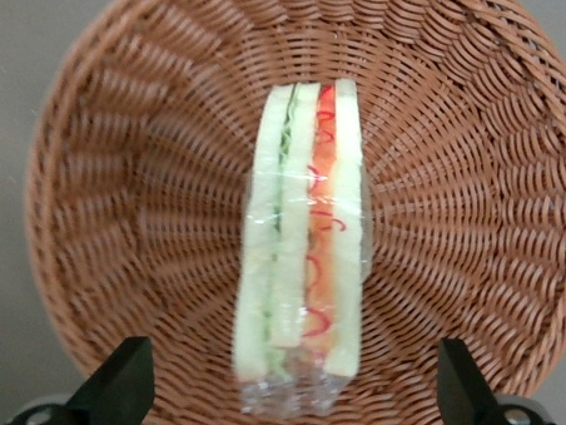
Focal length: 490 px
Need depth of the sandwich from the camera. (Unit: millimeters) 201 millimeters
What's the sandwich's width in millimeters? 55 millimeters
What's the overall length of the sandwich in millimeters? 154 millimeters
